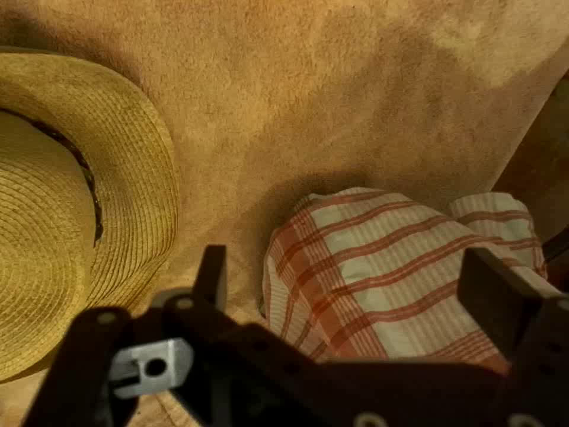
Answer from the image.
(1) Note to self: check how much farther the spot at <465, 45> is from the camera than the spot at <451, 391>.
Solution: 30.4 centimeters
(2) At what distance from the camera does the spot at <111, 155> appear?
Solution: 34.3 centimeters
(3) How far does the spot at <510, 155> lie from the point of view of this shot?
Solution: 47.6 centimeters
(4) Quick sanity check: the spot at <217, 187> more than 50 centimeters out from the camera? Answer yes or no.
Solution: no
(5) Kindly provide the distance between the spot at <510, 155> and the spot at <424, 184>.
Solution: 9.8 centimeters
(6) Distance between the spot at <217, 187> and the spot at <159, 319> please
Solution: 30.2 centimeters
